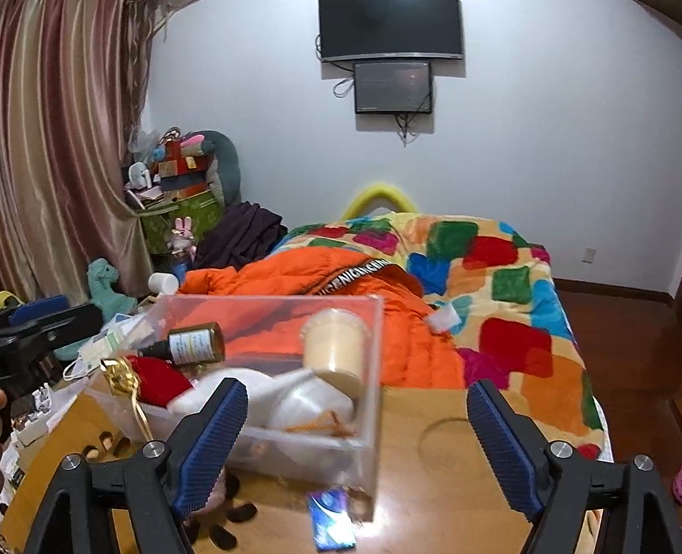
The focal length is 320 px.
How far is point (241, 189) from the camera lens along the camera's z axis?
194.8 cm

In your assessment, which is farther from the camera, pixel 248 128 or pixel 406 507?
pixel 248 128

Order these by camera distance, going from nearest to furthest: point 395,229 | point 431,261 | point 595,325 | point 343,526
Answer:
point 343,526 → point 431,261 → point 395,229 → point 595,325

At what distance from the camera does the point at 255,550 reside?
16.1cm

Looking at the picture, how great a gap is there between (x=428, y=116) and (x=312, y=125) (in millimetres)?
638

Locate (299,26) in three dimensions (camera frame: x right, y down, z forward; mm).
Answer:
(-248, -1430, 1410)

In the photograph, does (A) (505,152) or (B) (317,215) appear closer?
(A) (505,152)

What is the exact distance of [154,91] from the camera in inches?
68.69

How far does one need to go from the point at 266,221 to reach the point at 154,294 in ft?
1.74

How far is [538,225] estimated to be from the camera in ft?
5.21

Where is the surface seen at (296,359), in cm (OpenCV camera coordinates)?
(-4.9, 9.0, 34.1)

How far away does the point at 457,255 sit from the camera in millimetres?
851

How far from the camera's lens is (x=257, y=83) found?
162.5 centimetres

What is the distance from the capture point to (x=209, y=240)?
1.07 m

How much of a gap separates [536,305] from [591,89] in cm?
153.0

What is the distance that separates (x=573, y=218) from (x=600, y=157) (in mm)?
415

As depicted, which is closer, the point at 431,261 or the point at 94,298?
the point at 431,261

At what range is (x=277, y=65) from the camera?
1.55m

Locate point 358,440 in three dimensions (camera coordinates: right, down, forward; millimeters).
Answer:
(9, 94, 167)

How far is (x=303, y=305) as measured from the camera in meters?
0.31

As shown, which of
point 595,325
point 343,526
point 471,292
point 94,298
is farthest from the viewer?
point 94,298

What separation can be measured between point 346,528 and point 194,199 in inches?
71.73

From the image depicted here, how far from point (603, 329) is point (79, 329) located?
1.99 metres
